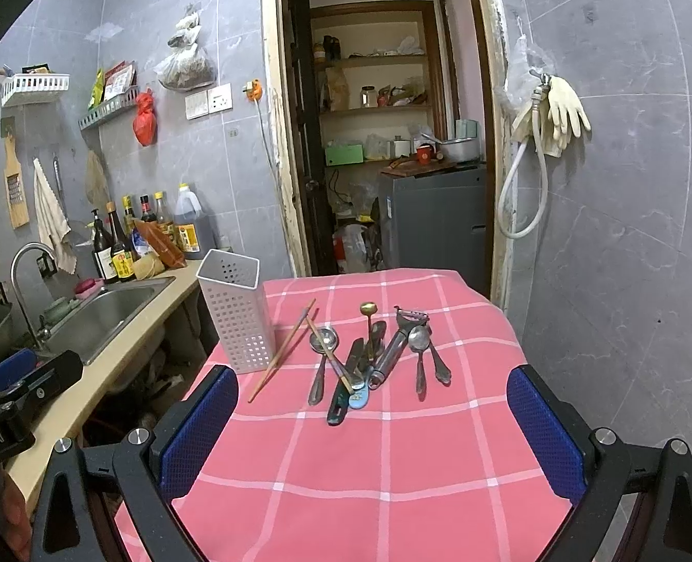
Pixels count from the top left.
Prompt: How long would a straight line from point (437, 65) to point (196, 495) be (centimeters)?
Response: 233.9 centimeters

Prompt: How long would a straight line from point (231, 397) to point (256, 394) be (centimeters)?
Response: 33.4 centimeters

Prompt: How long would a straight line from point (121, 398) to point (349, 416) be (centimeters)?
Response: 80.8 centimeters

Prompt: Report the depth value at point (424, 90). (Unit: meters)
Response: 1.902 meters

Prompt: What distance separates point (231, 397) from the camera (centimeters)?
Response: 10.2 centimeters

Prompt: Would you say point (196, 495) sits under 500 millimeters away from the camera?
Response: Yep

